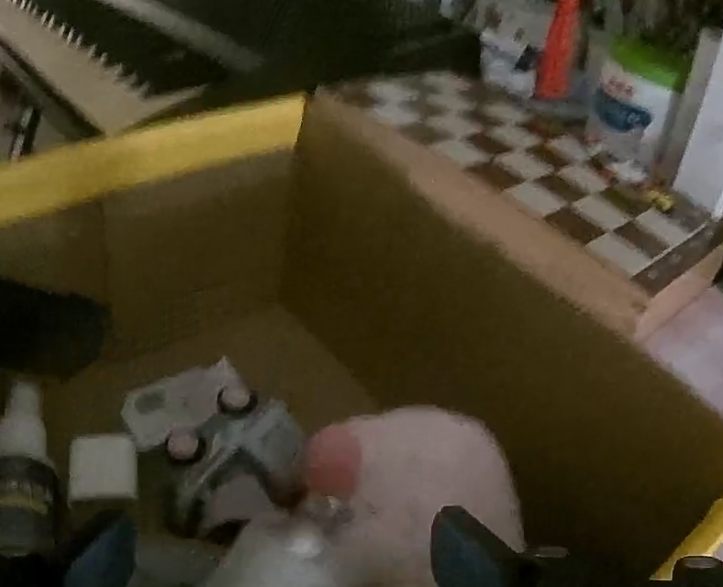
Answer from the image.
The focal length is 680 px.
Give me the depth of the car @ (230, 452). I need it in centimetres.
about 23.4 centimetres
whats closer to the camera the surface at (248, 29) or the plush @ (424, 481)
the plush @ (424, 481)
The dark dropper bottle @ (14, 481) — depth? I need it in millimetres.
about 211 millimetres
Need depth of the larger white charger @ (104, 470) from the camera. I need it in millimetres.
about 233 millimetres
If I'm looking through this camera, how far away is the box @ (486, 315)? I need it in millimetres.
about 238 millimetres
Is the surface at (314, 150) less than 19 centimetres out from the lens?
no
